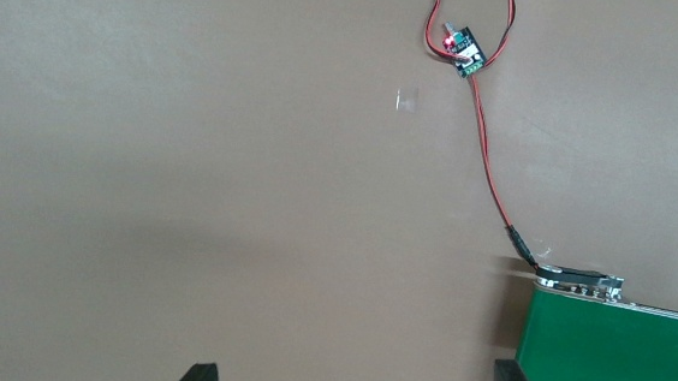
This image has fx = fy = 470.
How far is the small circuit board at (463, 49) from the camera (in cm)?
54.4
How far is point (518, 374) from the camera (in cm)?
13.9
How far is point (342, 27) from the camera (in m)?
0.535
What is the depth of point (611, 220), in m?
0.594
